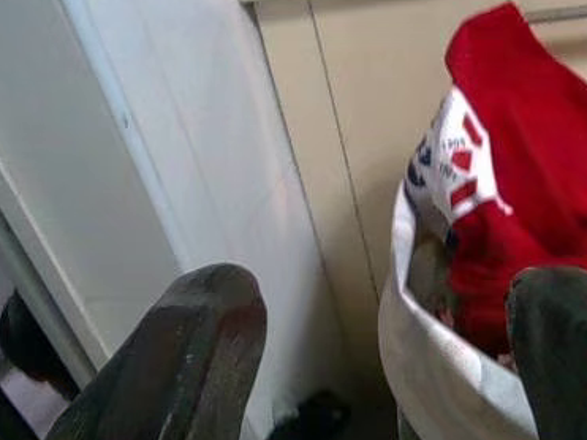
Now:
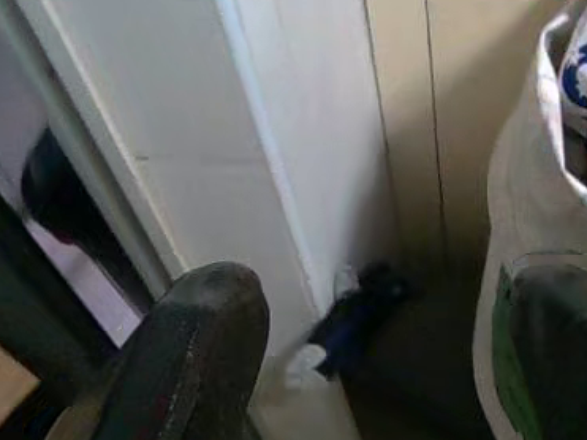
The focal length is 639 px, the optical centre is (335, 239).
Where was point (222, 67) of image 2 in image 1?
[148, 220]
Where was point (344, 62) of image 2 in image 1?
[272, 209]
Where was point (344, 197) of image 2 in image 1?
[280, 328]
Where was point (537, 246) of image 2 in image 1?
[400, 360]
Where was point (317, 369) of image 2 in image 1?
out of view
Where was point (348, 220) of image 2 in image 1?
[287, 350]
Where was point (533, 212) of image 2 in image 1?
[394, 331]
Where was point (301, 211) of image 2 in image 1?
hidden
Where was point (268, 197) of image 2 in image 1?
hidden
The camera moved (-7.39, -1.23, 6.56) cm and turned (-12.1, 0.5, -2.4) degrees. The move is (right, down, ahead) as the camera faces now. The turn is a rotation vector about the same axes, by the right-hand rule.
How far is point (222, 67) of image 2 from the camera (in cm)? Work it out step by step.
Same point in image 1: (148, 220)
Lens distortion: small
With the camera's turn undone = (148, 220) rotated by (12.1, -0.5, 2.4) degrees = (140, 73)
Shift in x = 140 - 222 = -82 px
Pixels from centre = 140 - 335 = -195 px
Depth = (focal length * move right - pixels from centre * move ahead) / shift = (639 * (-7.39) - (-195) * 6.56) / (-82) = (-4722.21 - (-1279.2)) / (-82) = -3443.01 / (-82) = 42.0 cm
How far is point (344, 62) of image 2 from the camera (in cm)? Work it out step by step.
Same point in image 1: (272, 209)
Lens distortion: small
With the camera's turn undone = (272, 209) rotated by (12.1, -0.5, 2.4) degrees = (268, 67)
Shift in x = 268 - 344 = -76 px
Pixels from centre = 268 - 335 = -67 px
Depth = (focal length * move right - pixels from centre * move ahead) / shift = (639 * (-7.39) - (-67) * 6.56) / (-76) = (-4722.21 - (-439.52)) / (-76) = -4282.69 / (-76) = 56.4 cm
